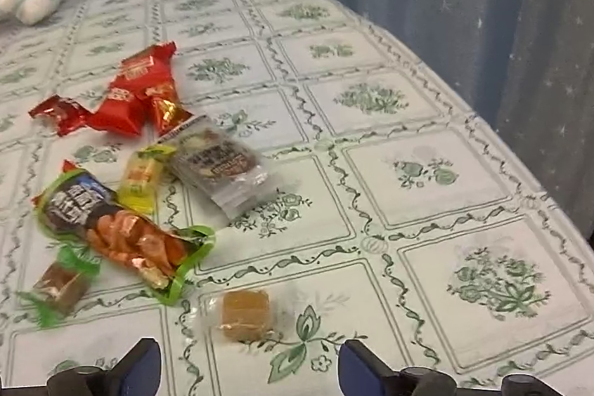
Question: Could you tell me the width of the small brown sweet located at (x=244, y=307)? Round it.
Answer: 2 centimeters

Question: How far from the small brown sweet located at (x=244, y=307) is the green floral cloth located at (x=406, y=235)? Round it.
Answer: 9 centimeters

